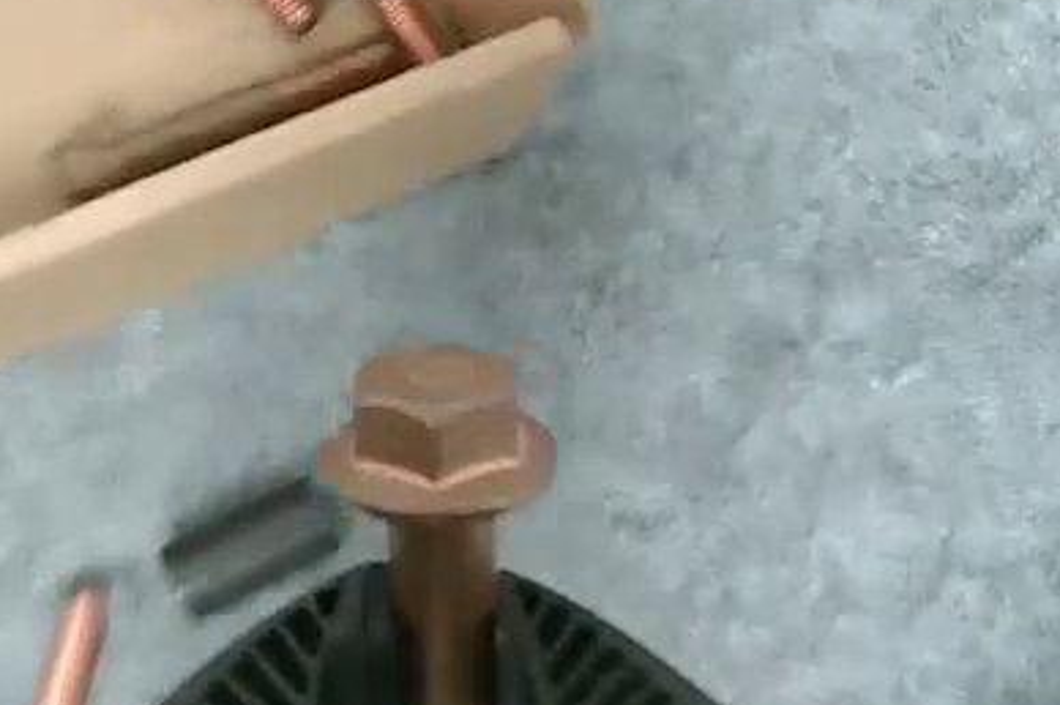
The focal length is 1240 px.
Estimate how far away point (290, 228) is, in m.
0.214
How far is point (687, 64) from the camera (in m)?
0.230
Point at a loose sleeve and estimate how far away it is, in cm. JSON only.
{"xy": [255, 542], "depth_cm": 23.0}
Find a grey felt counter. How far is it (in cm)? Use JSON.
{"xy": [952, 291], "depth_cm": 24.6}
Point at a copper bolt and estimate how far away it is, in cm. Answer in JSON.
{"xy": [435, 564], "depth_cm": 12.0}
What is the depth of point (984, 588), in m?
0.257
